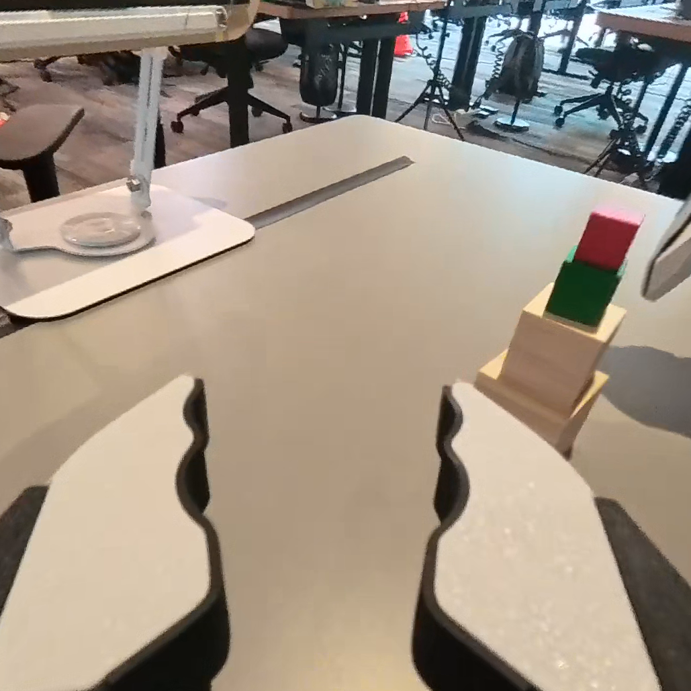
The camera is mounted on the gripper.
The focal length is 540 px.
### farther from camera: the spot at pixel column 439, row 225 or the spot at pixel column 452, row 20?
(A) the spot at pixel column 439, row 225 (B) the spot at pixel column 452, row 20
B

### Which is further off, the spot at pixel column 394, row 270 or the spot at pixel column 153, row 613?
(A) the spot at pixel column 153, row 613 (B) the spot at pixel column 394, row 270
B

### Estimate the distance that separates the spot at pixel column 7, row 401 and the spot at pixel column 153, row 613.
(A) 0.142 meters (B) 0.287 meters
B

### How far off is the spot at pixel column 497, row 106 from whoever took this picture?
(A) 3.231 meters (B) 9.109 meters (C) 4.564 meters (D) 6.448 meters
C

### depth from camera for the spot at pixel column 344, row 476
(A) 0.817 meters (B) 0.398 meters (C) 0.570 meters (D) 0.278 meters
D

